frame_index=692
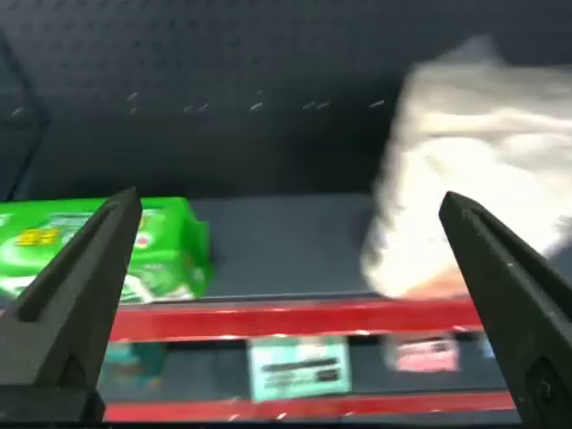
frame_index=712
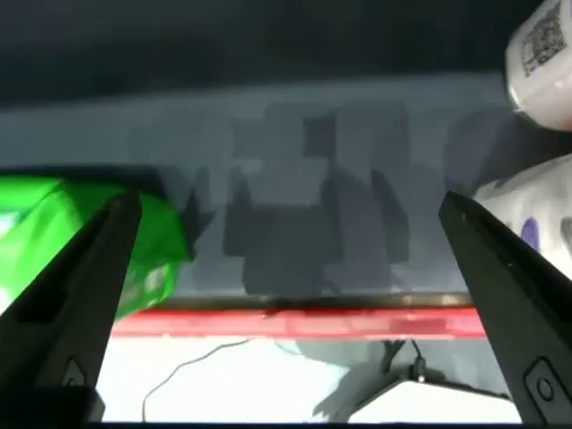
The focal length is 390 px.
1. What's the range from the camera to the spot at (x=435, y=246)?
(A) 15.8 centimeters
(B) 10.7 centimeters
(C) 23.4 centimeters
C
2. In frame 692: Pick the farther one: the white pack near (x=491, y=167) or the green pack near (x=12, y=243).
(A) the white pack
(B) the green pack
B
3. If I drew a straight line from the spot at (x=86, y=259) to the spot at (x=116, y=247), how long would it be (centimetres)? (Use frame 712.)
1.6 centimeters
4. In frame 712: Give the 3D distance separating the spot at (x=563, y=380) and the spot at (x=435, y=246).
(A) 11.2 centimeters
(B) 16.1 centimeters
B
